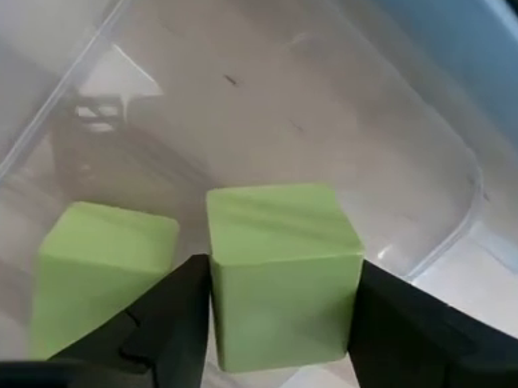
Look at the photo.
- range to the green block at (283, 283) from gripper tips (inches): 0.9
